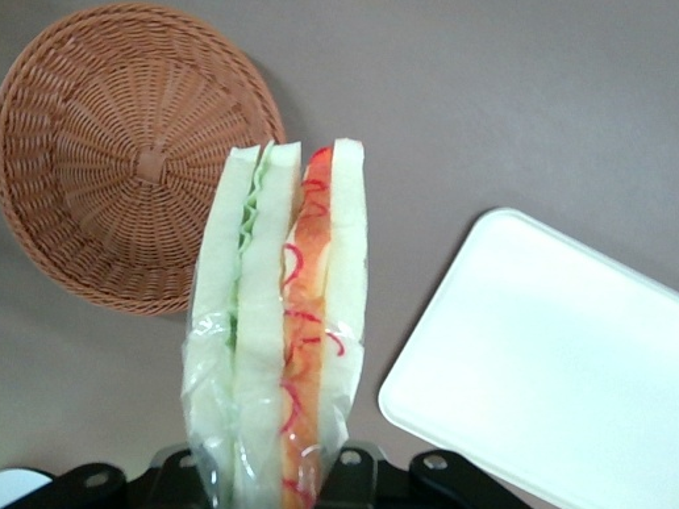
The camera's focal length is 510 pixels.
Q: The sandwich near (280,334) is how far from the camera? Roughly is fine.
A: approx. 11 cm
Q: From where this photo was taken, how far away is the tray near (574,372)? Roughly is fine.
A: approx. 55 cm
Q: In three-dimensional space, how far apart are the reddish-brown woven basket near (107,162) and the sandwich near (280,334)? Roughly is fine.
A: approx. 48 cm
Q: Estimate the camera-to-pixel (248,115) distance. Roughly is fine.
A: approx. 50 cm
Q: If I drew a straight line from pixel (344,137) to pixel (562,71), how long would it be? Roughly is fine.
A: approx. 22 cm
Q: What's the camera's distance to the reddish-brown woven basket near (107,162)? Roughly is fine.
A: approx. 52 cm
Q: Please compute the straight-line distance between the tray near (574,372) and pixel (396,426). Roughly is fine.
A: approx. 20 cm
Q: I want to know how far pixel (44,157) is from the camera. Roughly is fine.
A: approx. 52 cm
